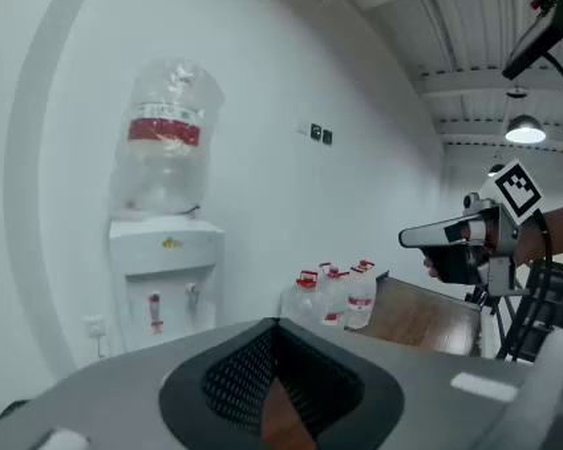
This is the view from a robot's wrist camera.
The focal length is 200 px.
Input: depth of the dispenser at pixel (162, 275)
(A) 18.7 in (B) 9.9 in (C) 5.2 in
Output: A
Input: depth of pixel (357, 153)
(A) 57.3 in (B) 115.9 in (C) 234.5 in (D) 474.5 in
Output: A
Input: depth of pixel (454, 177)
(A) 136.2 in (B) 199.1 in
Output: A
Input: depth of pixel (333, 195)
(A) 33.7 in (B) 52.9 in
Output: B
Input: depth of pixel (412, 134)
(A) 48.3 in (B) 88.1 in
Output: B
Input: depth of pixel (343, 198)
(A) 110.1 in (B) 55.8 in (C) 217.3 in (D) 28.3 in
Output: B
